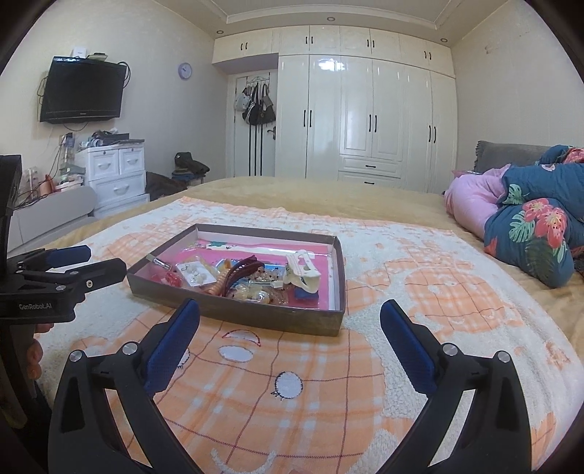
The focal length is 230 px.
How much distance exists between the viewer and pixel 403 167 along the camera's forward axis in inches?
94.64

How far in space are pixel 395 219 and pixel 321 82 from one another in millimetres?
2413

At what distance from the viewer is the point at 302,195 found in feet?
3.40

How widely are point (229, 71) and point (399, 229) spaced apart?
3.57 meters

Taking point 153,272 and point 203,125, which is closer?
point 153,272

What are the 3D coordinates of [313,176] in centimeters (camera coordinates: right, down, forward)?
(29.3, -78.4, 270.5)

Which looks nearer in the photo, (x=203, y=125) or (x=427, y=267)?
(x=427, y=267)

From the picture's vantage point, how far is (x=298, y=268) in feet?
0.92

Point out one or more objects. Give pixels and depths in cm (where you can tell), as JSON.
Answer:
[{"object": "earring card", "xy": [195, 273], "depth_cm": 29.4}, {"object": "orange-and-white plaid blanket", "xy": [292, 401], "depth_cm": 15.2}, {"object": "wall TV", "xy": [82, 89]}, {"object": "shallow brown box lid", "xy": [233, 313], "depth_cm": 24.2}, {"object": "wardrobe", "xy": [365, 109], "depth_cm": 227.4}]

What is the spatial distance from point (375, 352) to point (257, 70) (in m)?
3.77

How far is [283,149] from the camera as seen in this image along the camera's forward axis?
8.747ft

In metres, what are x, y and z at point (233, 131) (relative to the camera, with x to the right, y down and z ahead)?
(-0.904, -1.735, 3.204)

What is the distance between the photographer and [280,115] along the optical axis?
98.99 inches

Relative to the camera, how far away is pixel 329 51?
2.05m

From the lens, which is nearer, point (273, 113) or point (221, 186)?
point (221, 186)

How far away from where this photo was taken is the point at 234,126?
3174mm

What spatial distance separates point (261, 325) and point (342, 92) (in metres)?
2.85

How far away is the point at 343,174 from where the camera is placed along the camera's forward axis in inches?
103.00
